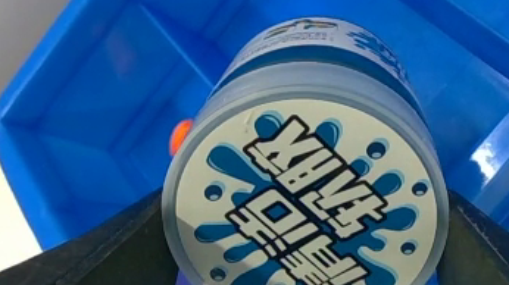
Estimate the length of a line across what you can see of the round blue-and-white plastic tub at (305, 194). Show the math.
Physical size ≈ 6.0 cm
Edge pixels: (166, 233), (428, 135)
Size in pixels = √((428 − 166)² + (233 − 135)²) = 280 px
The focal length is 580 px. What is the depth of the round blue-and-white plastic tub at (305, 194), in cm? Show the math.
Distance = focal length × physical size ÷ size in pixels = 580 × 6.0 ÷ 280 = 12.4 cm
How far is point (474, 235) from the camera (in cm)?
10.8
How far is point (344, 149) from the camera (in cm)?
11.6
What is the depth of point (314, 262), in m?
0.127
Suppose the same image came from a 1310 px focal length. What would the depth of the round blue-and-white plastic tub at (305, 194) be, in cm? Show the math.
Distance = focal length × physical size ÷ size in pixels = 1310 × 6.0 ÷ 280 = 28.1 cm
